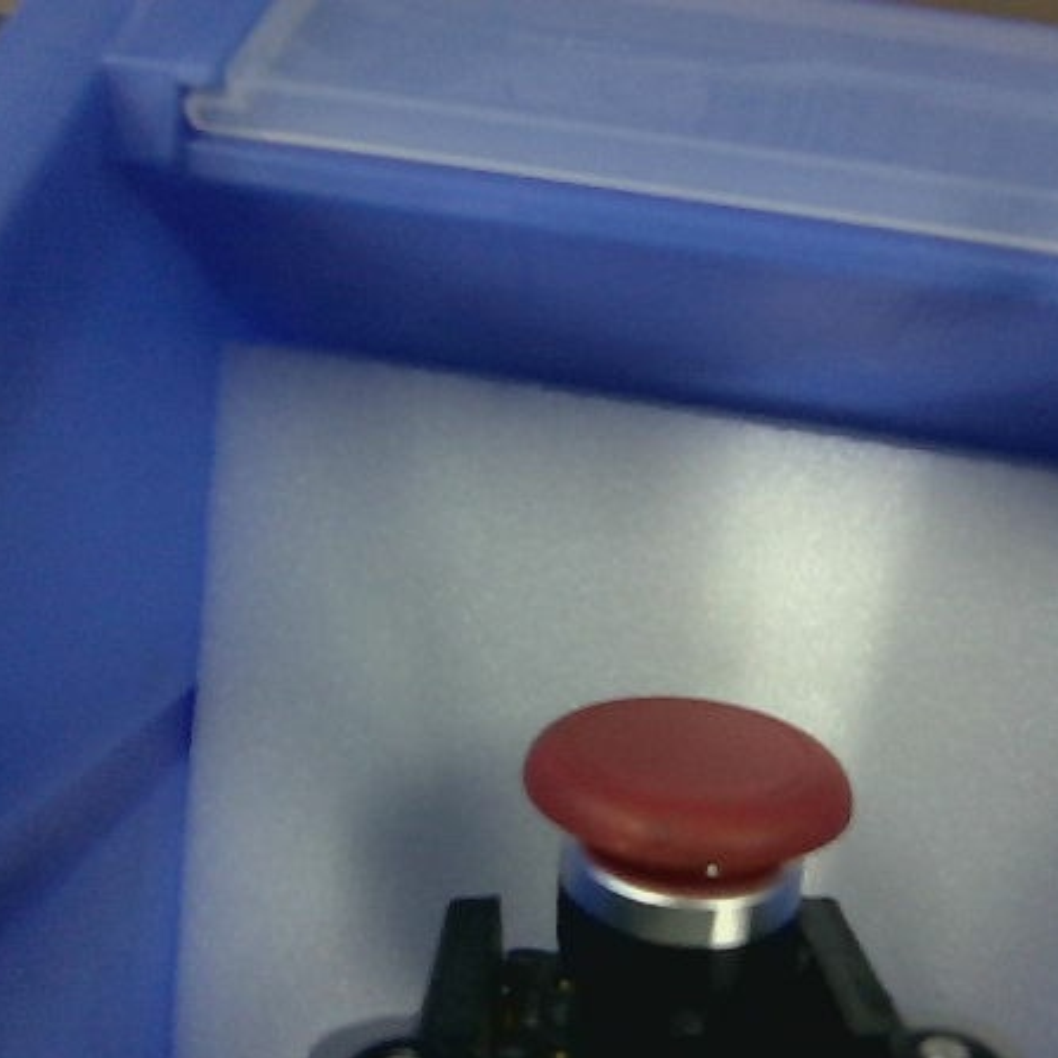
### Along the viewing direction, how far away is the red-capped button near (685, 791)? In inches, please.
about 5.0 in

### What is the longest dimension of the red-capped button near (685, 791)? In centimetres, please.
about 3.8 cm

